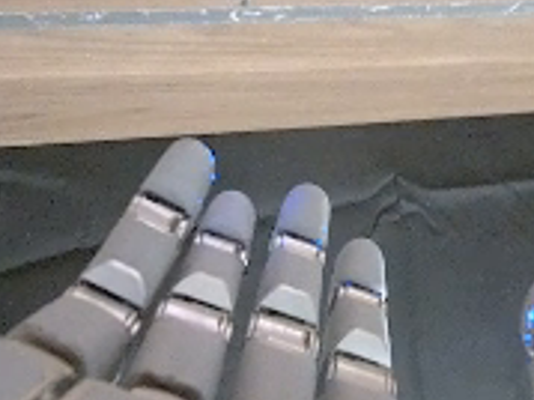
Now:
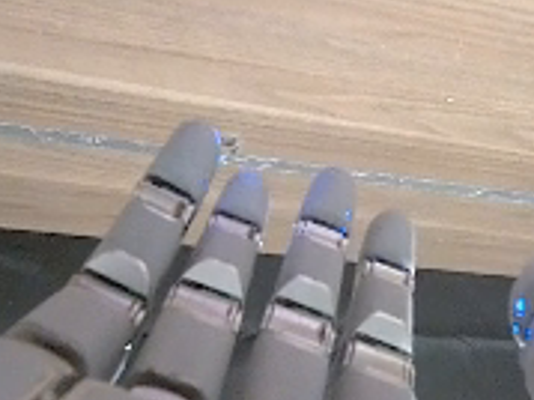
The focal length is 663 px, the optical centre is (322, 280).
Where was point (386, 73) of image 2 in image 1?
out of view
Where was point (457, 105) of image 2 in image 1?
out of view
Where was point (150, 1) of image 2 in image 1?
out of view
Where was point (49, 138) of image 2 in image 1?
[48, 24]
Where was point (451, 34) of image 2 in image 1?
out of view
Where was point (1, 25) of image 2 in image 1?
out of view
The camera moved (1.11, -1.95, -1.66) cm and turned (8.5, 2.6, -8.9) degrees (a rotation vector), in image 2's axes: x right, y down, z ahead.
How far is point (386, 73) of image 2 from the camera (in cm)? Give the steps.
Match in image 1: out of view, so can't triangulate
Depth ≈ 28.8 cm
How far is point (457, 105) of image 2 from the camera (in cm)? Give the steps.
Match in image 1: out of view, so can't triangulate
Depth ≈ 31.6 cm
